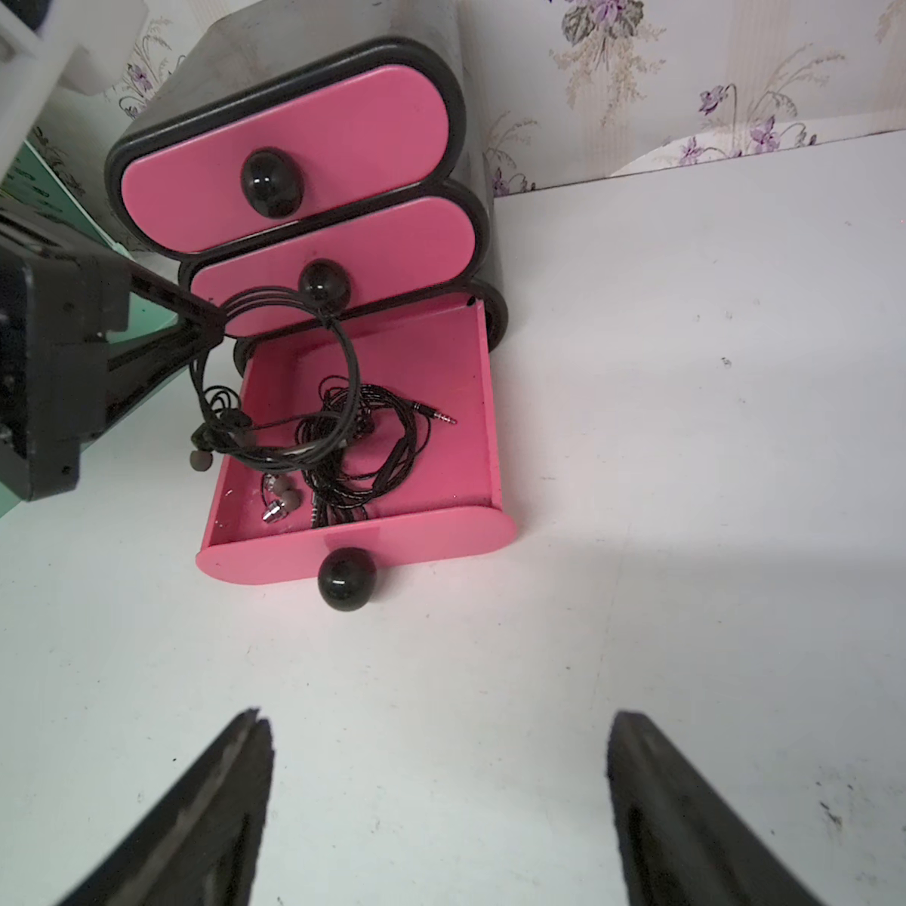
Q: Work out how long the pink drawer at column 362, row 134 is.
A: Roughly 18.0 centimetres.
